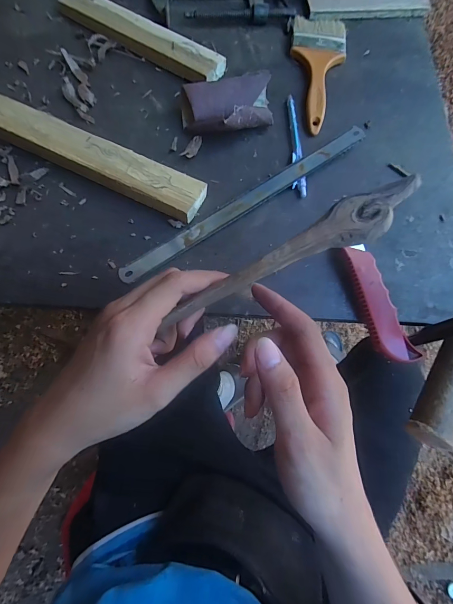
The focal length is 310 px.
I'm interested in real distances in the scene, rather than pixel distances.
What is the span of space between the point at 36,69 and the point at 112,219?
0.797ft

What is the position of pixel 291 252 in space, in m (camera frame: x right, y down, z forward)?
(0.042, -0.033, 0.206)

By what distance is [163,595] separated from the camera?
27.4 cm

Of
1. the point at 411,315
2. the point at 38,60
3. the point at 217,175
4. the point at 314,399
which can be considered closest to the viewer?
the point at 314,399

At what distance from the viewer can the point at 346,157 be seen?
364 millimetres

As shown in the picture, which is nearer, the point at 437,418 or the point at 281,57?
the point at 437,418

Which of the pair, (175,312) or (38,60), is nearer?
(175,312)

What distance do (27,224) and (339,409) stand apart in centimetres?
33.3

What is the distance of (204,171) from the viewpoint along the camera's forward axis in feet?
1.142

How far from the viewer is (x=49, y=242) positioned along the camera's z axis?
1.025 feet

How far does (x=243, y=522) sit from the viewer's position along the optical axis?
1.185 ft

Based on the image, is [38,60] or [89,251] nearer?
[89,251]

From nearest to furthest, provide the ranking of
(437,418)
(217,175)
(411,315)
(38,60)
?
(437,418) < (411,315) < (217,175) < (38,60)

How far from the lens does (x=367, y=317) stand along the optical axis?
0.290 m

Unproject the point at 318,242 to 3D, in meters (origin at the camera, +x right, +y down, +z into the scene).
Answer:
(0.060, -0.039, 0.203)

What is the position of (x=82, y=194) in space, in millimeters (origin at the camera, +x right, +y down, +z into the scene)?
(-152, -113, 331)

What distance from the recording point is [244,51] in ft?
1.368

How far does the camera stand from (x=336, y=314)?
0.306 m

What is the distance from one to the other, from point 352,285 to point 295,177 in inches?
5.28

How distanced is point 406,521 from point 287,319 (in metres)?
1.069

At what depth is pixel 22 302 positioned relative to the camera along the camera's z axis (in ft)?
0.963

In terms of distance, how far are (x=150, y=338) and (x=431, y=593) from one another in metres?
1.248

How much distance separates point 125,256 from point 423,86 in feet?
1.469
